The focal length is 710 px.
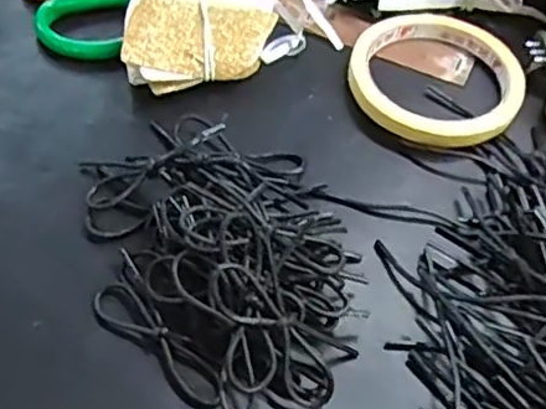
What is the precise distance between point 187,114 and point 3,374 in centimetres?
16.1

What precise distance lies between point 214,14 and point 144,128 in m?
0.076

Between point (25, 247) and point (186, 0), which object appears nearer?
point (25, 247)

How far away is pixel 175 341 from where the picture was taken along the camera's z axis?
0.311 m

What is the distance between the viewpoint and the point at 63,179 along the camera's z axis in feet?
1.180

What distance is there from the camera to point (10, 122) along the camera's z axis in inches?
14.69

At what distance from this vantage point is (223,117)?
0.387 meters

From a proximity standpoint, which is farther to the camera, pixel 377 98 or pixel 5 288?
pixel 377 98

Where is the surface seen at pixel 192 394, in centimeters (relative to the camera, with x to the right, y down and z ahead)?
(-3.4, 8.1, 30.2)

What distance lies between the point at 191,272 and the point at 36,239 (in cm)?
8.4

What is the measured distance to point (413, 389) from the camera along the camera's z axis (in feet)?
1.050

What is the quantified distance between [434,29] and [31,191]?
0.250 meters

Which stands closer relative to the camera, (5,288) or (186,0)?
(5,288)

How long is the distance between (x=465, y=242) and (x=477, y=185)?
0.111 ft

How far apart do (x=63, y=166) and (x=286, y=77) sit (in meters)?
0.134

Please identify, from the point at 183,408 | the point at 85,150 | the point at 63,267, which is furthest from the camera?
the point at 85,150

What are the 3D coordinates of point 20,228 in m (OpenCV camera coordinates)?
(-0.123, 0.012, 0.340)

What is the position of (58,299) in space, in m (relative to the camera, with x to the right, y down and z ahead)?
(-0.099, 0.044, 0.323)

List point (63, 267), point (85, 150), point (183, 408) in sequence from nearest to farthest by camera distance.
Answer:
1. point (183, 408)
2. point (63, 267)
3. point (85, 150)

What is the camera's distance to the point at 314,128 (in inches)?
15.25

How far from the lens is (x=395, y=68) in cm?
41.3

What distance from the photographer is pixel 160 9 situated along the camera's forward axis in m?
0.390

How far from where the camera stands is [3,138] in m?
0.367
